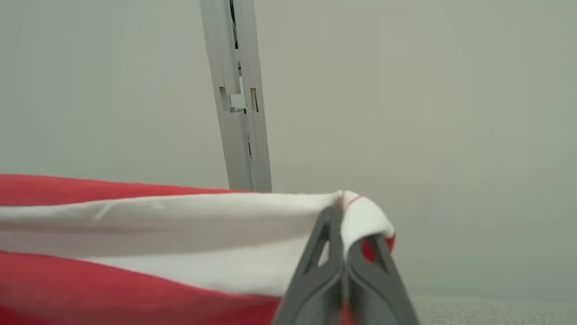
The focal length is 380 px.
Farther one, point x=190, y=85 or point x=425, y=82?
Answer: Point x=190, y=85.
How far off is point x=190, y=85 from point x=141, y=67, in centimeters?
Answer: 8.4 cm.
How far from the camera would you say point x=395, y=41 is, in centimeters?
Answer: 50.5 cm.
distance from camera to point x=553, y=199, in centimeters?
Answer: 50.3 cm.
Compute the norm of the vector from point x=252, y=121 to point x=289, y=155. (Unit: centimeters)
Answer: 7.8 cm.
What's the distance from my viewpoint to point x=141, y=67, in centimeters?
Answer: 62.5 cm.
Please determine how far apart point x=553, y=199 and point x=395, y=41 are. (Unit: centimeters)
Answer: 32.1 cm.
